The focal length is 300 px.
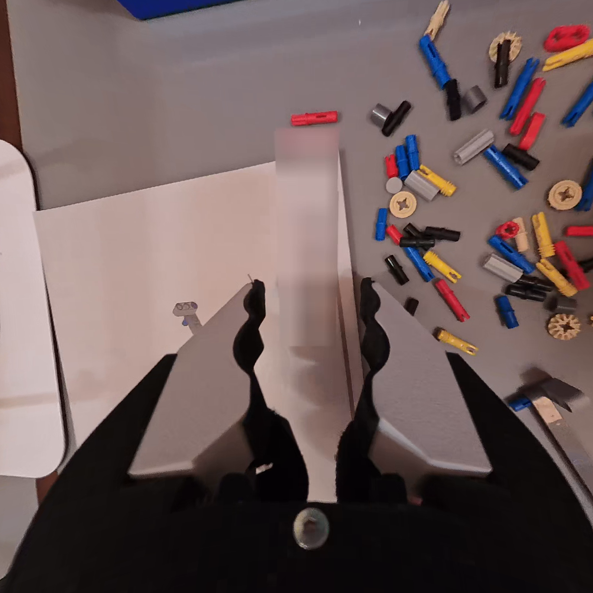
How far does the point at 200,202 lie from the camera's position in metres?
0.177

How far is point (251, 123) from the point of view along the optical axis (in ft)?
0.564

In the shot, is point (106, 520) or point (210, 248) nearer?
point (106, 520)

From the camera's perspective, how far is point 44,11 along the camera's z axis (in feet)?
0.670

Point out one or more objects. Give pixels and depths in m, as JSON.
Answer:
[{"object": "lone red pin", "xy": [314, 117], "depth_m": 0.159}, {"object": "open instruction booklet", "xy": [152, 252], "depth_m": 0.186}]

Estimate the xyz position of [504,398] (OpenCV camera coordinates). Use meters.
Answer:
(0.105, 0.052, 0.140)

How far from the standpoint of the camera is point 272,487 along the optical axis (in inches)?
6.46

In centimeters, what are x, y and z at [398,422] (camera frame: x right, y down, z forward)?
(2.5, 3.0, 6.8)

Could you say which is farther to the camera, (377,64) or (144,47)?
(144,47)

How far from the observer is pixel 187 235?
0.180 metres

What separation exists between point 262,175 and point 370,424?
0.141 meters

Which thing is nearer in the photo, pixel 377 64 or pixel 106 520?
pixel 106 520

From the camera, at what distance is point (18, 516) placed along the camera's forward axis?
22.2 cm

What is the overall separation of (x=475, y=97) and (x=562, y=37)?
42 millimetres

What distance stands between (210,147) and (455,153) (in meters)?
0.128

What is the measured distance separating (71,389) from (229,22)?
237mm

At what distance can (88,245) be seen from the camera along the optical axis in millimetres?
197

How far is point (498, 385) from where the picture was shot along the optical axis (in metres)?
0.140
